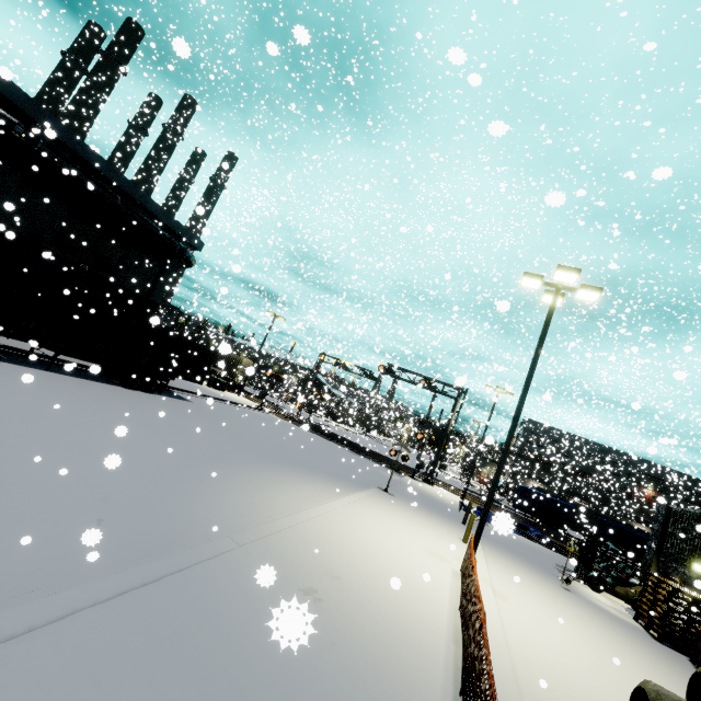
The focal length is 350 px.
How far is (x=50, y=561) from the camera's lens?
4.62m

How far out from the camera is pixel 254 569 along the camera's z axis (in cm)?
593

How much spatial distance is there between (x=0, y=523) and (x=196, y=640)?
11.2ft

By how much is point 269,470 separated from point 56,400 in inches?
297

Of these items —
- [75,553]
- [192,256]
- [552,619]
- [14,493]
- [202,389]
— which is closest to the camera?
[75,553]

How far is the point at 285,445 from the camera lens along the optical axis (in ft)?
69.4

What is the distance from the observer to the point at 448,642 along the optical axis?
20.3ft

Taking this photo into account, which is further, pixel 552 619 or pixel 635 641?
pixel 635 641

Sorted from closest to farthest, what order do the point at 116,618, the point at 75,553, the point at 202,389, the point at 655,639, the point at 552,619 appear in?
the point at 116,618
the point at 75,553
the point at 552,619
the point at 655,639
the point at 202,389

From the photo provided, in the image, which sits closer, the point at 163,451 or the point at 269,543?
the point at 269,543

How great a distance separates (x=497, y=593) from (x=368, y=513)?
4515mm

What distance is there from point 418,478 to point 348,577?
1036 inches

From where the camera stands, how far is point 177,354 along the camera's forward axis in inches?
806

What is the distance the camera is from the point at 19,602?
375 centimetres

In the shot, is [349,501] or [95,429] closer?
[95,429]

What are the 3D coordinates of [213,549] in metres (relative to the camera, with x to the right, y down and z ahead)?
(-2.32, 3.36, 5.93)

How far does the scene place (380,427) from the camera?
245 ft

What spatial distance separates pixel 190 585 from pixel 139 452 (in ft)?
20.5

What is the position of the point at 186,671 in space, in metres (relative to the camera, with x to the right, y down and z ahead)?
(-1.66, 3.25, 3.55)

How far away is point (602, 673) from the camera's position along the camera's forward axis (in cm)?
795

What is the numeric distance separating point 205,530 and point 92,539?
395 centimetres

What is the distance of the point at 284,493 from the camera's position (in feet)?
38.4

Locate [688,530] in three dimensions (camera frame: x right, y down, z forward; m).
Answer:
(15.59, 8.31, 16.17)
